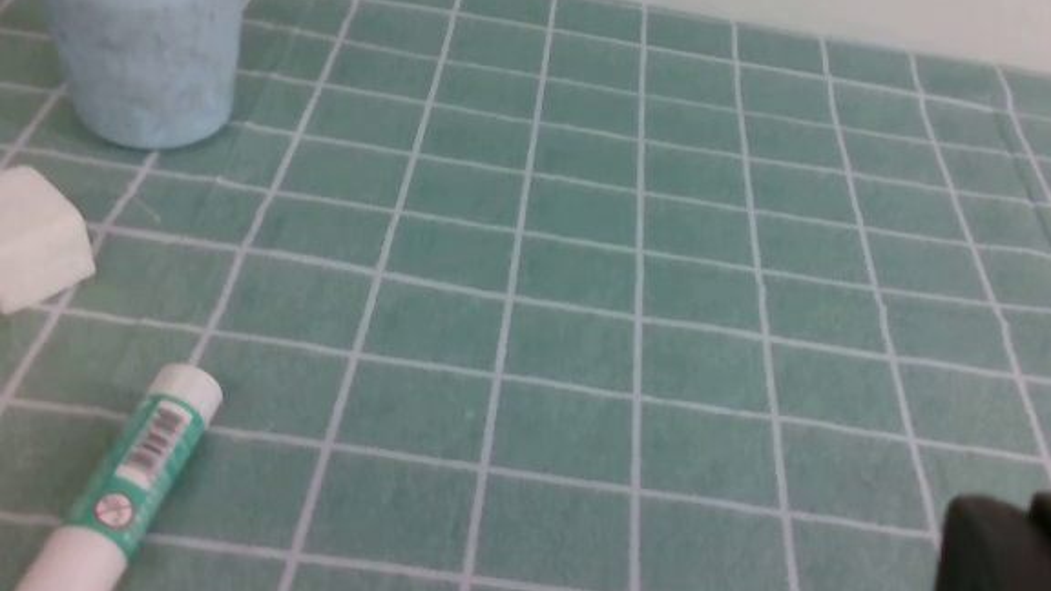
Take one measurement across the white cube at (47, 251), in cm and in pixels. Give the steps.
True size: about 3.9 cm
Endpoints: (47, 181), (47, 298)
Size in the image = 298 - 181 = 117 px
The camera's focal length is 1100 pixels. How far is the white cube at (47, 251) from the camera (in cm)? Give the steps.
Depth = focal length * true size / size in the image = 1100 * 3.9 / 117 = 36.7 cm
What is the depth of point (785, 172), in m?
0.50
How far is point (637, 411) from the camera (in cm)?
37.3
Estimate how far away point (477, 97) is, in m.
0.50
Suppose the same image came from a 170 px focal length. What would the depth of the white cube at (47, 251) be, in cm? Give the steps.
Depth = focal length * true size / size in the image = 170 * 3.9 / 117 = 5.7 cm
